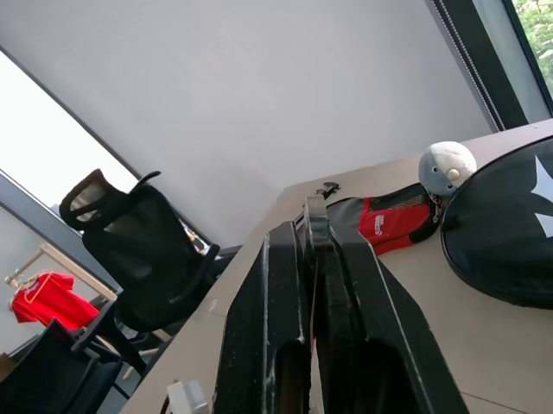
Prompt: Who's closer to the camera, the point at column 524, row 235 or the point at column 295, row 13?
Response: The point at column 524, row 235

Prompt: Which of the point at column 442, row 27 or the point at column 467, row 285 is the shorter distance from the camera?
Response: The point at column 467, row 285

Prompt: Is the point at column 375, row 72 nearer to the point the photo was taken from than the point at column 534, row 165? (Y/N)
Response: N

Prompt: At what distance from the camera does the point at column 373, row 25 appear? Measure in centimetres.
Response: Approx. 78 centimeters

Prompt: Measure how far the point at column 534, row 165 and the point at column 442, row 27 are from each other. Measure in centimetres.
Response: Approx. 41 centimeters

